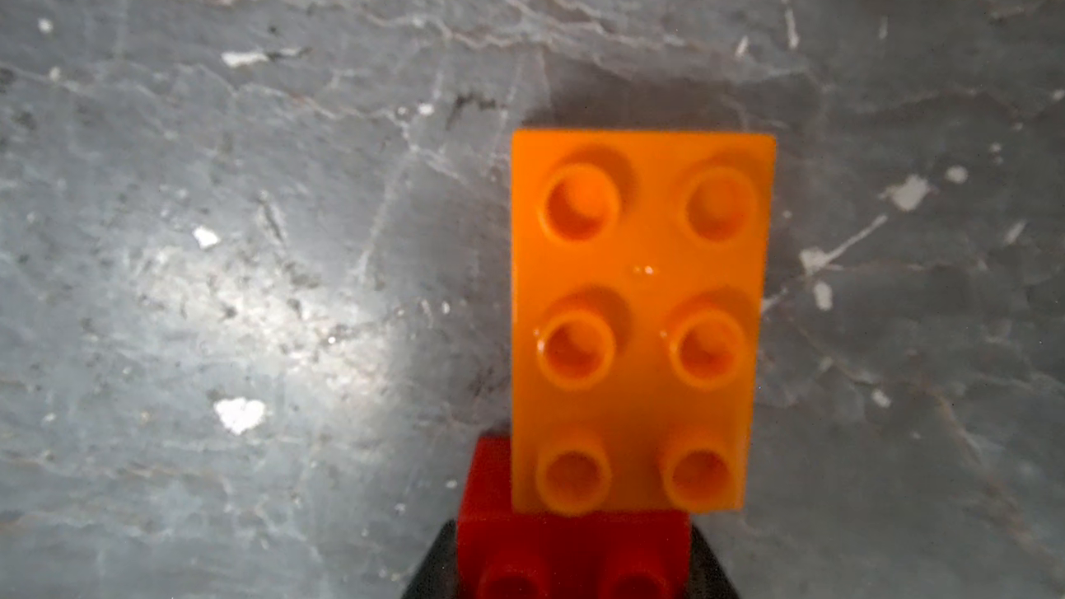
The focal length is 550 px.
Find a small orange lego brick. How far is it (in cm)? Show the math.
Position in the image: (640, 212)
Endpoints: (513, 321), (758, 325)
Size in the image = sqrt((758 - 513)**2 + (325 - 321)**2) = 245 px
Actual size ~ 3.0 cm
Depth = focal length * actual size / size in the image = 550 * 3.0 / 245 = 6.7 cm
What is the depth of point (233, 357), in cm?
8.8
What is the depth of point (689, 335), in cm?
6.8
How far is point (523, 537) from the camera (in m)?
0.07
